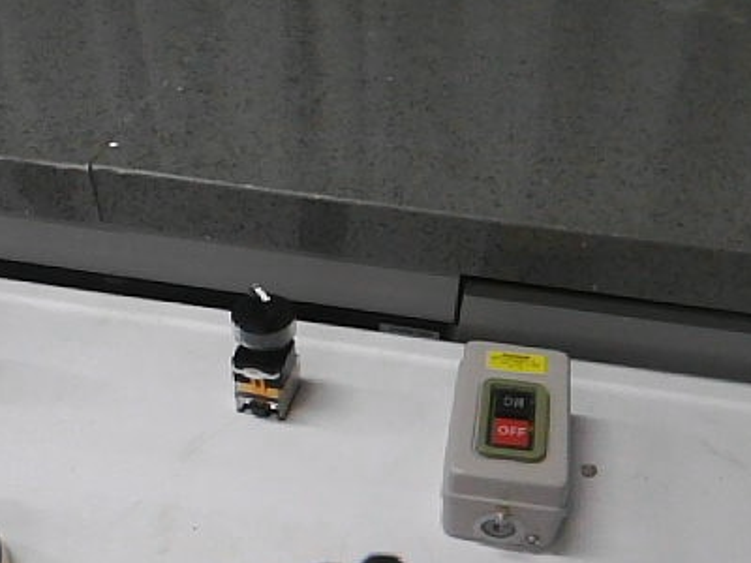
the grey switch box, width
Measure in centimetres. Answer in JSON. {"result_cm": 5.7}
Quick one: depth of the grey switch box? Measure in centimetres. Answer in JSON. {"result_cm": 43.1}
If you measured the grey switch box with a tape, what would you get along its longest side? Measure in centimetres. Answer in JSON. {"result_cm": 10.7}
